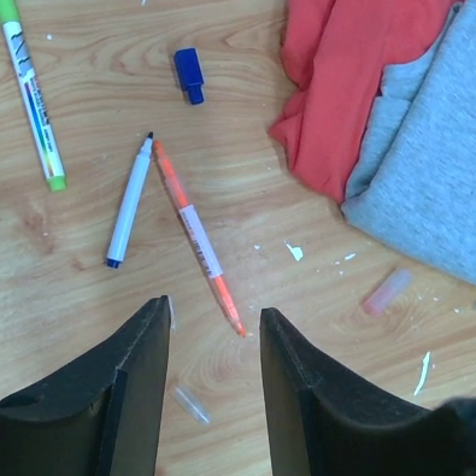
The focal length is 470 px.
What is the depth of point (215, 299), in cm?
31.0
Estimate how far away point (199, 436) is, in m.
0.307
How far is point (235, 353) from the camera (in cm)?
31.3
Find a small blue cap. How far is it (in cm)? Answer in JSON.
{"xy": [187, 60], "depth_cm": 29.4}
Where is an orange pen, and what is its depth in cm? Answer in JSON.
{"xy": [205, 253], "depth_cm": 30.0}
